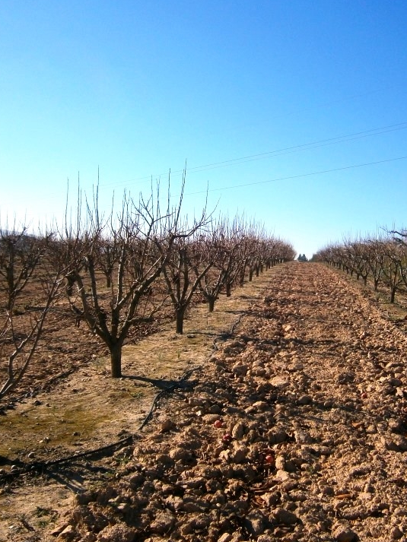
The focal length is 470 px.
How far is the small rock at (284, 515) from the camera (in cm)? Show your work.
Opposite edges: (270, 517), (298, 519)
Physical span: about 22.6 cm
Apparent span = sqrt((298 - 270)^2 + (519 - 517)^2) = 28 px
Depth = focal length * physical span / apparent span = 470 * 22.6 / 28 = 379.4 cm
